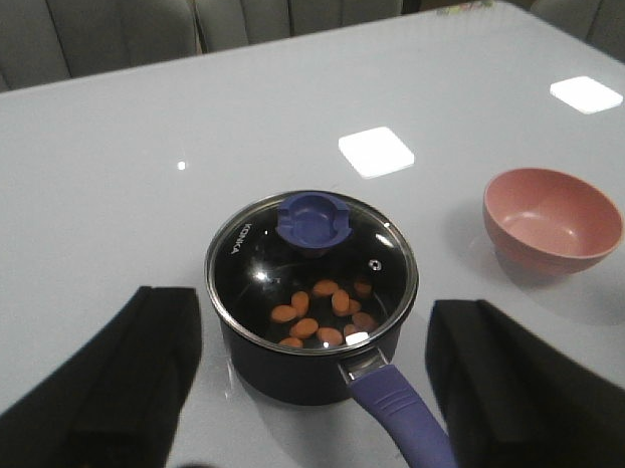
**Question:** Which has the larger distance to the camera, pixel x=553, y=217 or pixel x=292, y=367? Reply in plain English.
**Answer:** Pixel x=553, y=217 sits farther back.

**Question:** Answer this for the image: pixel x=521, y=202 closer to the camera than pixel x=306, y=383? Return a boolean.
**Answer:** False

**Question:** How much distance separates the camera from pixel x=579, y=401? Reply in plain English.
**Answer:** The depth is 7.5 cm.

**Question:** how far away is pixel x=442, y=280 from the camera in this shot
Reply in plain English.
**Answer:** I'd say 50.6 cm.

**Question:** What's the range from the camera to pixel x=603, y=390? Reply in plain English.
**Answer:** I'd estimate 7.6 cm.

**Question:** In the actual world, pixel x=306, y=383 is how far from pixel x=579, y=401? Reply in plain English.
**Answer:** About 32.0 cm apart.

